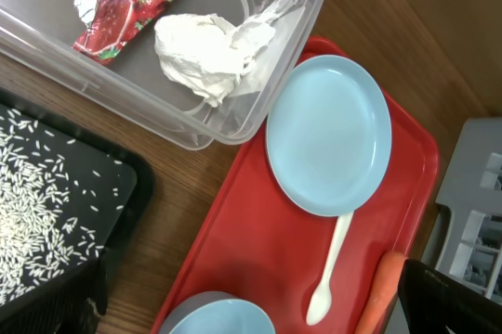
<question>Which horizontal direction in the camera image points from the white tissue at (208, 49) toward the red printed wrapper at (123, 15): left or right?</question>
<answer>left</answer>
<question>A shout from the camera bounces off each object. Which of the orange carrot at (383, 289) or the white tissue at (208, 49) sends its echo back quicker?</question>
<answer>the white tissue</answer>
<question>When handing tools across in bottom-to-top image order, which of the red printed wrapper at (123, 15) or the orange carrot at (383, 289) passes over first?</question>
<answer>the orange carrot</answer>
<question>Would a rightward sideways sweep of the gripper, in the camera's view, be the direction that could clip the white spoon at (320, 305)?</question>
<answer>yes</answer>
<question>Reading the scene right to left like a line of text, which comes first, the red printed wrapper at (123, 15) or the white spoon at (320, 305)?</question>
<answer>the white spoon</answer>
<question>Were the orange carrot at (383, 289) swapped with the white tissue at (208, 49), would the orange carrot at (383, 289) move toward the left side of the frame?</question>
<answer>yes</answer>
